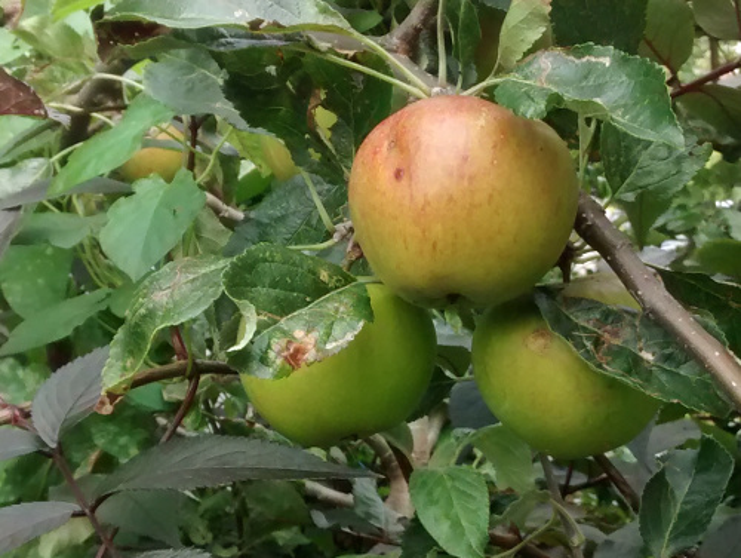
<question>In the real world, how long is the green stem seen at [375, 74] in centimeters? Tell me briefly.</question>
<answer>About 3.9 cm.</answer>
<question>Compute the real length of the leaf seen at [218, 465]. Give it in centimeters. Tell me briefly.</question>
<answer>Looks like 9.6 cm.</answer>
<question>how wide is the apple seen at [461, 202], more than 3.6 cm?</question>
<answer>yes</answer>
